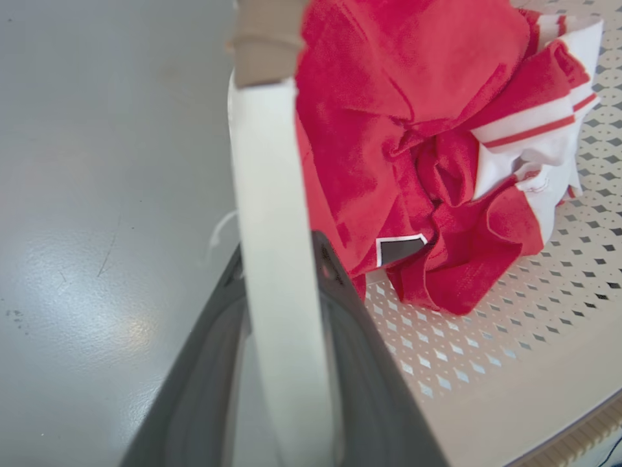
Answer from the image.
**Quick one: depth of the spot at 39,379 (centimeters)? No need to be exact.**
approximately 18 centimeters

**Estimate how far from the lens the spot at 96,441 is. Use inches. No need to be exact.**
approximately 9 inches

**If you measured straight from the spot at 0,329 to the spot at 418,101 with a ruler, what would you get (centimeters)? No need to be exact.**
approximately 25 centimeters

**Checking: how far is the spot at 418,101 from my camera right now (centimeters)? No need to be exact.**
approximately 12 centimeters

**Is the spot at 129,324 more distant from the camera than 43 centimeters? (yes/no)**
no

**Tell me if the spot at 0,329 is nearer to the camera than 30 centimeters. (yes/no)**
yes

